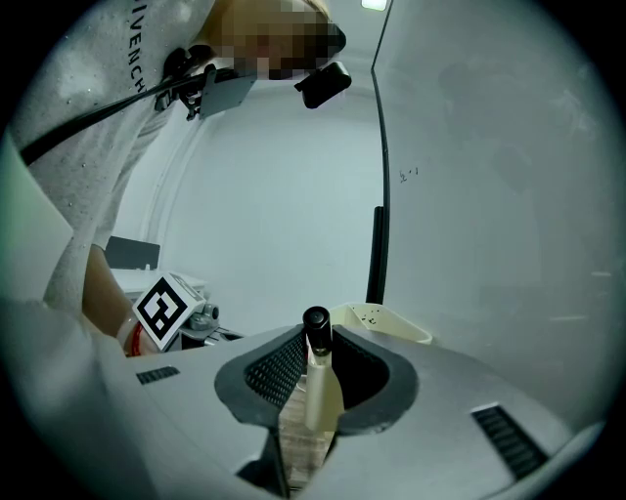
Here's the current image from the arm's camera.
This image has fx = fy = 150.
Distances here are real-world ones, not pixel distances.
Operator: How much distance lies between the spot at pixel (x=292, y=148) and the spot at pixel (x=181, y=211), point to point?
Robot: 1.63 metres
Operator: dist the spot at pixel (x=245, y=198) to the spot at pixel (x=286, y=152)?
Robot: 0.71 metres
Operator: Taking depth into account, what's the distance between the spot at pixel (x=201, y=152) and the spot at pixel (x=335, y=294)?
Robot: 2.59 metres
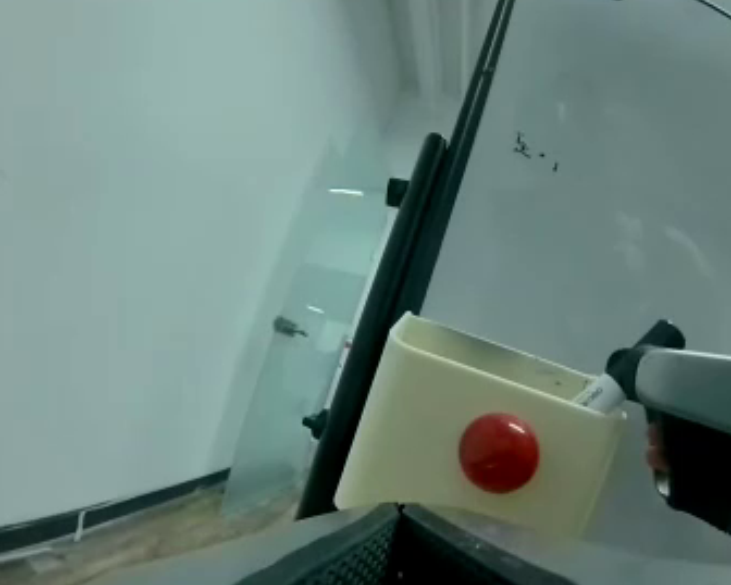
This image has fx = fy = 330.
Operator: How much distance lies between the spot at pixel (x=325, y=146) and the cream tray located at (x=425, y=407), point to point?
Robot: 2.16 metres
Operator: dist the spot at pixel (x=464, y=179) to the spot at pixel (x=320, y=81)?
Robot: 2.00 metres
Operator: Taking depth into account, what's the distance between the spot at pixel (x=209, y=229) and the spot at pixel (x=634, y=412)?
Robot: 1.58 metres
